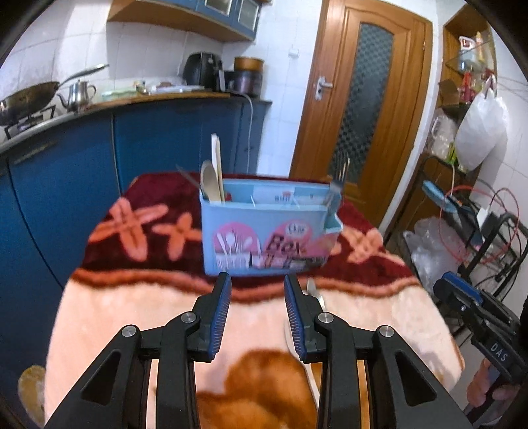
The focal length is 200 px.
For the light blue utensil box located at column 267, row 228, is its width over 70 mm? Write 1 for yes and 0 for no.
1
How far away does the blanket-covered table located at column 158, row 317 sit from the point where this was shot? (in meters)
Maybe 0.193 m.
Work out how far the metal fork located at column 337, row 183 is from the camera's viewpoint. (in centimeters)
Close to 27.9 cm.
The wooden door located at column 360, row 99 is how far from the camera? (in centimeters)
Its depth is about 107.3 cm.
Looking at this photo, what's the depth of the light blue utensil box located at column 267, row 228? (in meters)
0.229 m, roughly.
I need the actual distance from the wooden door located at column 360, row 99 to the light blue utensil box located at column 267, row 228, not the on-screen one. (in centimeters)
Close to 138.7 cm.
